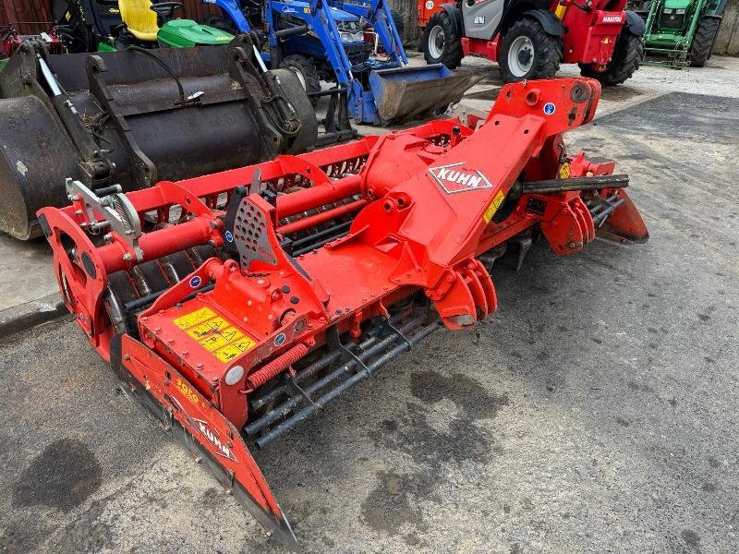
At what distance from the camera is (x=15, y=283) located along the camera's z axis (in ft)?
11.7

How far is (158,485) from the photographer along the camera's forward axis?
2.34m

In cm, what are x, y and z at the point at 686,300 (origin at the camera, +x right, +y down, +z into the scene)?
(230, 17, 395)

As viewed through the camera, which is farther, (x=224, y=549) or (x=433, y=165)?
(x=433, y=165)

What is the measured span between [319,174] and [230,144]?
1.92 meters

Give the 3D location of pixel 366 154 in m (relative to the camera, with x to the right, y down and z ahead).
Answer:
(-0.02, -0.89, 3.99)

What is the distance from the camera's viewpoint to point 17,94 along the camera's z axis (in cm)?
431

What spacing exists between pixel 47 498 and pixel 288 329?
1.24 metres

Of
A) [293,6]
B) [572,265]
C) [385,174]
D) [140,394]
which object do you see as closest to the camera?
[140,394]

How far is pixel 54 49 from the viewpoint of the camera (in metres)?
6.72

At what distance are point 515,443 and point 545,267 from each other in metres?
1.99

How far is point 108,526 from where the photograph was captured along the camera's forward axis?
85.1 inches

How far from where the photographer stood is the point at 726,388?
10.1 ft

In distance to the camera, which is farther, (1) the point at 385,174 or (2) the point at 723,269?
(2) the point at 723,269

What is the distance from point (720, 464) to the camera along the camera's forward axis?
102 inches

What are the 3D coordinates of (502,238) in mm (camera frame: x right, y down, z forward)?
(873, -253, 3598)

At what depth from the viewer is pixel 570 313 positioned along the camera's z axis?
3.73 metres

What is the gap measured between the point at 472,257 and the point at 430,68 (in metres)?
6.14

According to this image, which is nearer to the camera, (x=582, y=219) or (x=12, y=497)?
(x=12, y=497)

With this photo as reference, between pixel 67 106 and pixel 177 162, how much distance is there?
3.03 ft

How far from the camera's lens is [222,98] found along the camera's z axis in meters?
4.89

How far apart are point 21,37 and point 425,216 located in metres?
6.89

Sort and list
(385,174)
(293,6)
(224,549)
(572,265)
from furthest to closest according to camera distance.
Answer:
(293,6) → (572,265) → (385,174) → (224,549)
